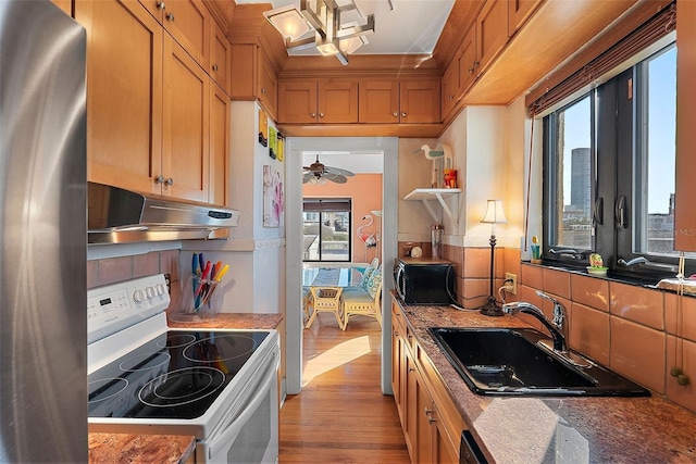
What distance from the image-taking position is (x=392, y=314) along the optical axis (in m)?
2.62

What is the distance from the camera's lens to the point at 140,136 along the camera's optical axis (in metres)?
1.18

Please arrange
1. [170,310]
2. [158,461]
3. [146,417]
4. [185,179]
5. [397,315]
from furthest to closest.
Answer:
[397,315] > [170,310] > [185,179] > [146,417] > [158,461]

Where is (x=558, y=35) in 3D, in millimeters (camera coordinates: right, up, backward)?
(815, 762, -1279)

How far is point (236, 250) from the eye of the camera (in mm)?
1952

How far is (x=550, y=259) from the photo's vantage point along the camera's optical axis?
5.75 ft

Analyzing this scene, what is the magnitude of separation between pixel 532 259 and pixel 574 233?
0.24 metres

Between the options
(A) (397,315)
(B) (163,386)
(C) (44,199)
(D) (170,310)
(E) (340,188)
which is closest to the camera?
(C) (44,199)

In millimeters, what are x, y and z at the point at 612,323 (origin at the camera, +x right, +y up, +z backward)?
(912, -314, -1138)

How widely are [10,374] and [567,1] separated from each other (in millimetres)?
1572

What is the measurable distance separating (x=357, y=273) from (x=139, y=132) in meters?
4.80

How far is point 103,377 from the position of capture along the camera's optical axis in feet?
3.76

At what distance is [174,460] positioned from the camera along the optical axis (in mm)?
747

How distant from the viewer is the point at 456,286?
7.05ft

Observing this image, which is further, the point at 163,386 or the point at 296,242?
the point at 296,242

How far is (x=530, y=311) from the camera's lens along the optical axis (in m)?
1.35

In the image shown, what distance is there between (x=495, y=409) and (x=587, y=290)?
27.5 inches

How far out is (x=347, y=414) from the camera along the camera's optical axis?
2.43 meters

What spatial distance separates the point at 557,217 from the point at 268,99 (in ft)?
6.11

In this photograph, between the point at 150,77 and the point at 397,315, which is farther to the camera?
the point at 397,315

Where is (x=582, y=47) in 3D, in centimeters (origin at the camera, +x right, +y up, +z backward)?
(98, 77, -138)

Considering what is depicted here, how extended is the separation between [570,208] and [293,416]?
223 cm

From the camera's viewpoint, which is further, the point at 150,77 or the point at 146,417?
the point at 150,77
